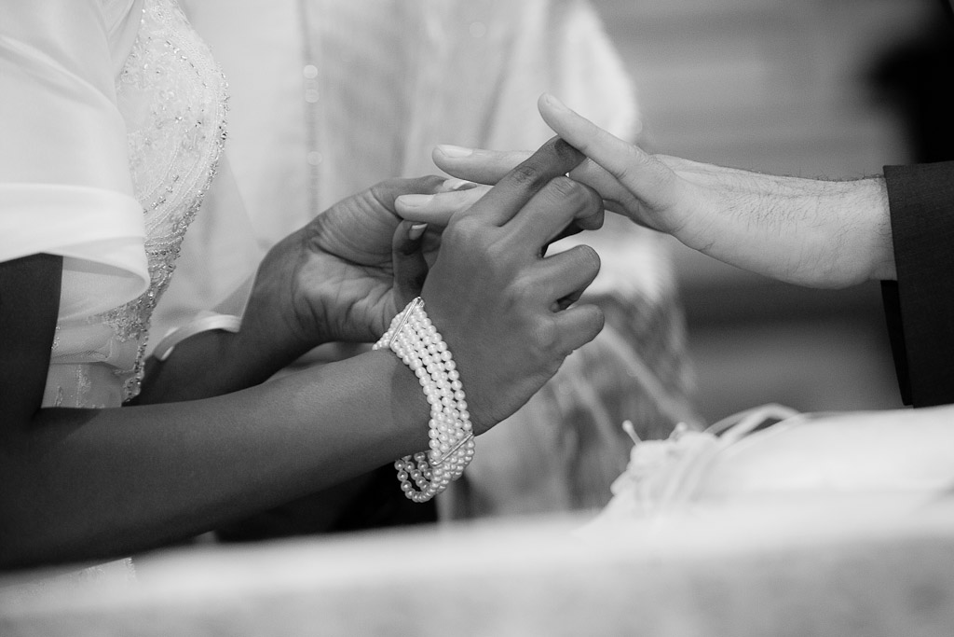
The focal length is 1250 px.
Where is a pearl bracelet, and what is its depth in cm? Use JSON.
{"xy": [442, 404], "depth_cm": 57.1}
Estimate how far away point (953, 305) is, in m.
0.64
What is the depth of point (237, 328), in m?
0.73
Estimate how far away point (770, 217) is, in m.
0.68
